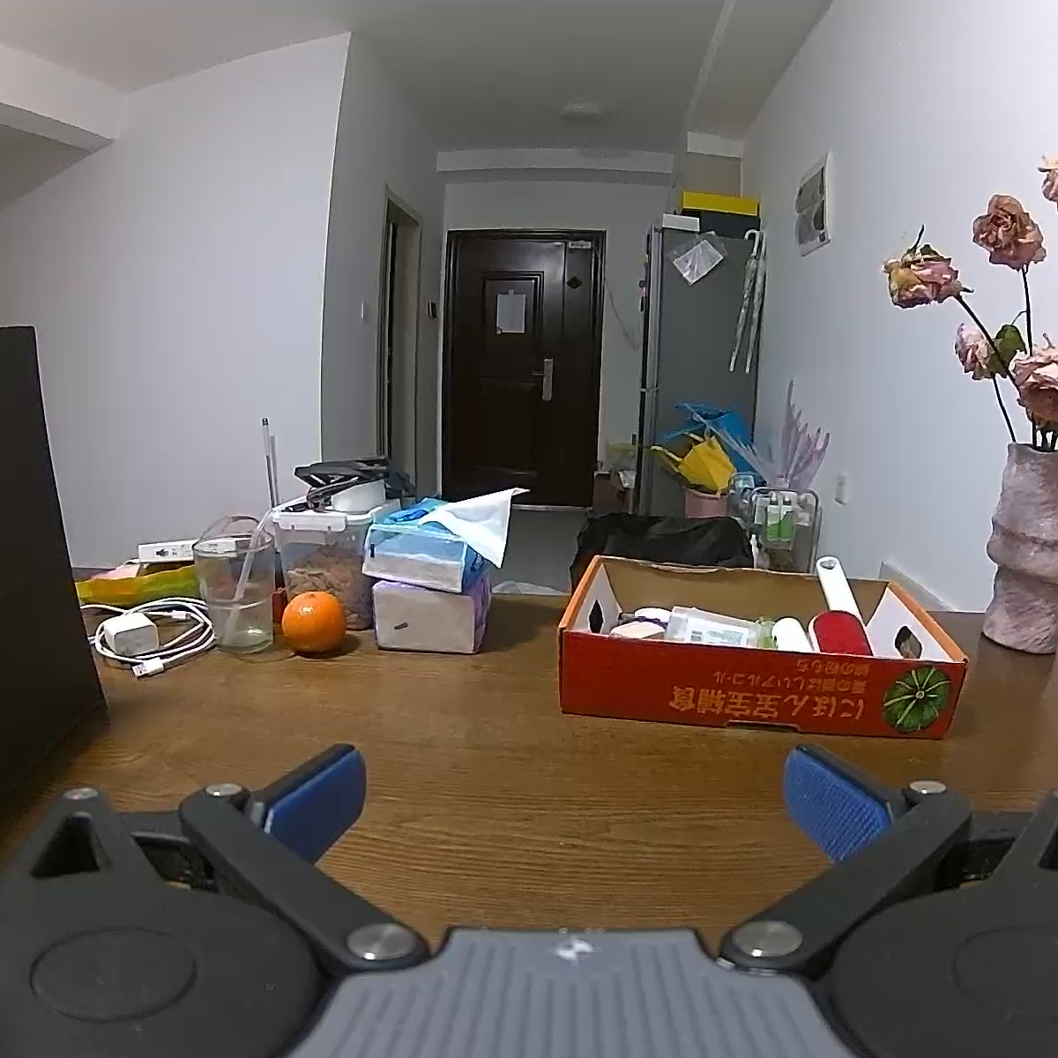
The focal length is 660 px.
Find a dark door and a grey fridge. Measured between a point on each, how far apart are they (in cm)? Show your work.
Dark door: pixel (524, 366), depth ≈ 468.2 cm
Grey fridge: pixel (696, 353), depth ≈ 302.7 cm
Offset across the image ≈ 108.9 cm
Depth offset = 468.2 - 302.7 = 165.5 cm
Total distance = sqrt(offset across the image^2 + depth offset^2) = sqrt(108.9^2 + 165.5^2) = 198.1 cm
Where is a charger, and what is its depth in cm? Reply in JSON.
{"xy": [131, 635], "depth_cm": 54.6}
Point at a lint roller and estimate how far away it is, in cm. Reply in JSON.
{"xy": [837, 617], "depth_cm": 58.3}
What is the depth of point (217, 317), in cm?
248.4
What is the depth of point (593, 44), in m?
2.403
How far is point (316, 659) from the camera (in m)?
0.592
